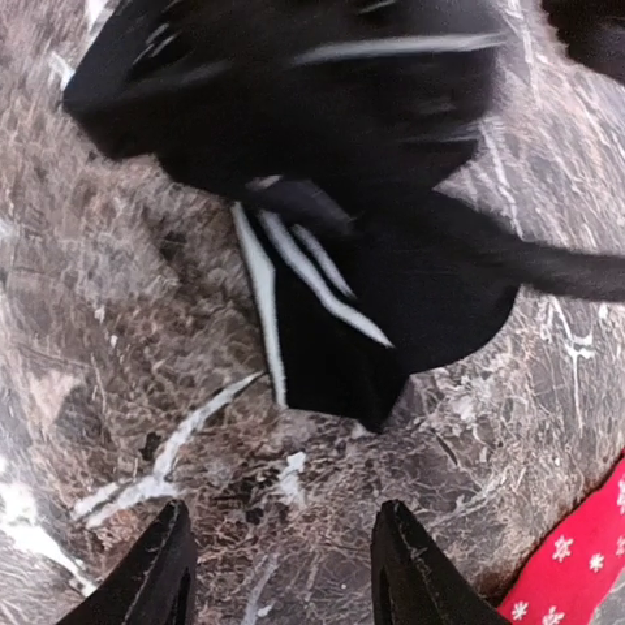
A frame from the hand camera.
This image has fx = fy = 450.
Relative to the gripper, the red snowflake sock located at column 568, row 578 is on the right.
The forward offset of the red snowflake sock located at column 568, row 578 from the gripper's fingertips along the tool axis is 0.04 m.
